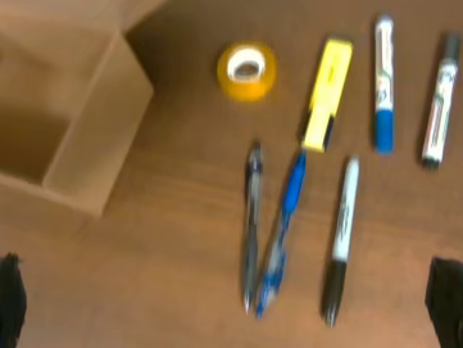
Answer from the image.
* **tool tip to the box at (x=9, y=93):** 0.427 metres
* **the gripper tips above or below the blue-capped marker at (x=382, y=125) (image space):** below
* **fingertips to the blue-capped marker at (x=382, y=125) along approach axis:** 0.265 metres
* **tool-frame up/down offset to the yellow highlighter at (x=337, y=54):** 0.032 metres down
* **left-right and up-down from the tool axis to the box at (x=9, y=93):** 0.238 metres left, 0.081 metres down
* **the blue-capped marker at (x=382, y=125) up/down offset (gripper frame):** 0.082 metres down
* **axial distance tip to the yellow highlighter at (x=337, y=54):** 0.320 metres
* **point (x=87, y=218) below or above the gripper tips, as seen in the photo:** above
